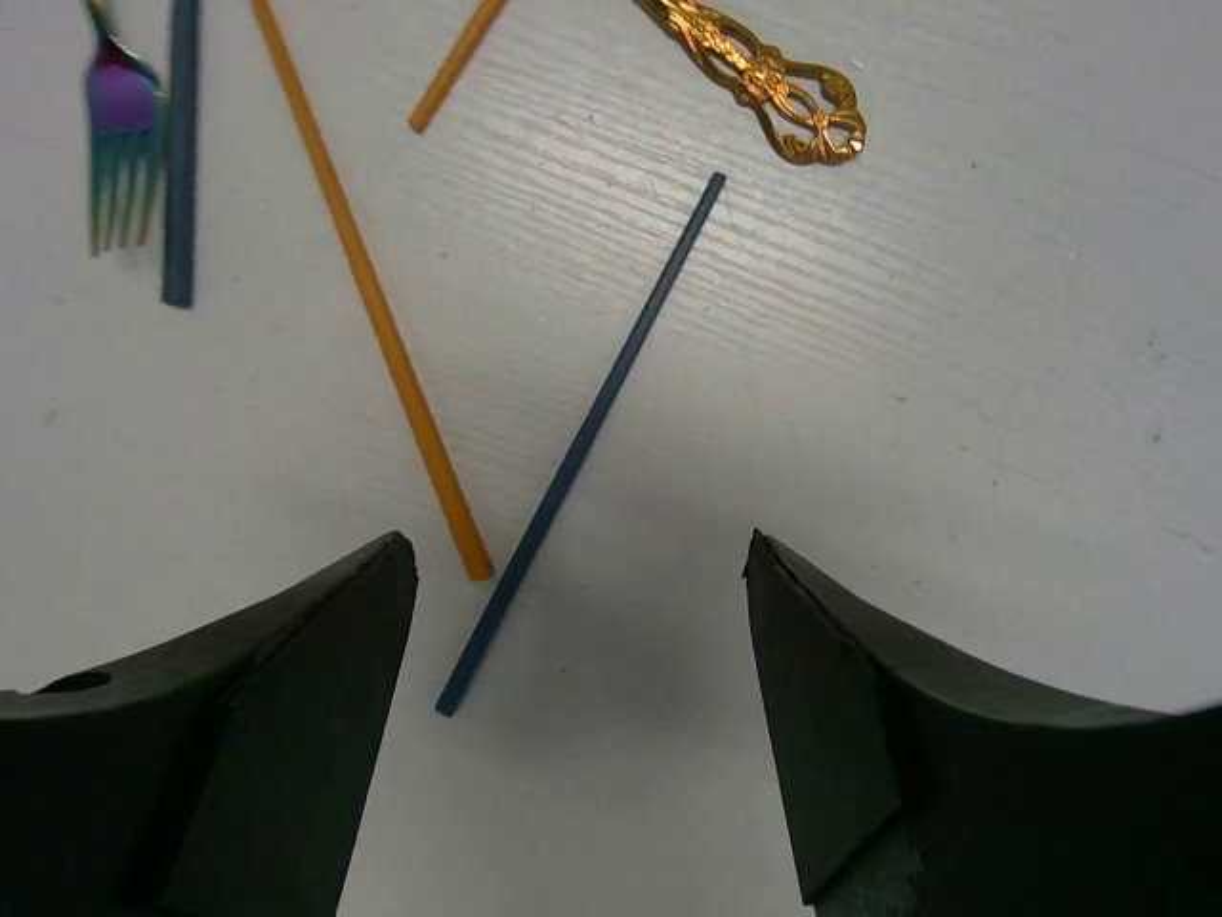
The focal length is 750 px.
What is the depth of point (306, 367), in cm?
23.1
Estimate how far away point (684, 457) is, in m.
0.229
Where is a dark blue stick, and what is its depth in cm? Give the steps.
Location: (478, 648)
Edges: (443, 714), (719, 175)
Apparent size = sqrt((719 - 443)^2 + (714 - 175)^2) = 606 px
Actual size: about 18.8 cm
Distance from the camera = focal length * actual size / apparent size = 750 * 18.8 / 606 = 23.3 cm
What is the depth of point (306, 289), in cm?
22.6
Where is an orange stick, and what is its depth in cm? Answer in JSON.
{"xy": [468, 543], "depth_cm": 23.5}
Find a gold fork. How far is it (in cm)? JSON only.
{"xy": [745, 65], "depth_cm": 20.7}
